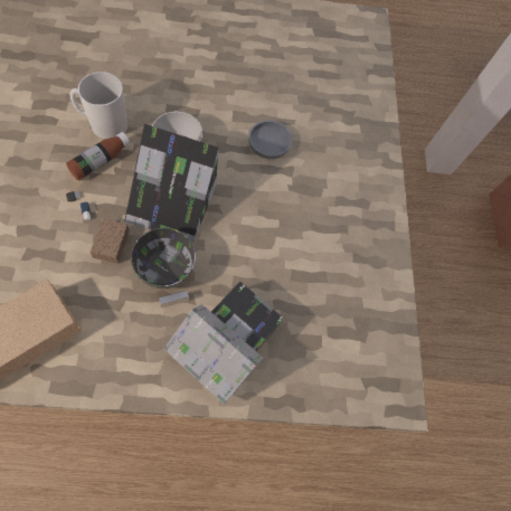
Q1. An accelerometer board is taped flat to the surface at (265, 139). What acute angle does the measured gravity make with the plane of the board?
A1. 90°

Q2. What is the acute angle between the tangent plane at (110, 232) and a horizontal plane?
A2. 0°

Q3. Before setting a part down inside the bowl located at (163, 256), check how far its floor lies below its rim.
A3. 2.0 inches

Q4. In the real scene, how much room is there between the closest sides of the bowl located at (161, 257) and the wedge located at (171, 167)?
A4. 0.9 inches

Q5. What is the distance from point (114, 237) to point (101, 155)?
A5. 7.4 inches

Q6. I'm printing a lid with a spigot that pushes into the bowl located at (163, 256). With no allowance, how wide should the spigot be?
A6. 4.6 inches

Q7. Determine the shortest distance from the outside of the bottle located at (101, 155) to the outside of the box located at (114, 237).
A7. 4.4 inches

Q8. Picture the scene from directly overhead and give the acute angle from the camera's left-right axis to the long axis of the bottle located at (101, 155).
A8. 43°

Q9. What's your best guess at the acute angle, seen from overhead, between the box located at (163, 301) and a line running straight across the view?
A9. 18°

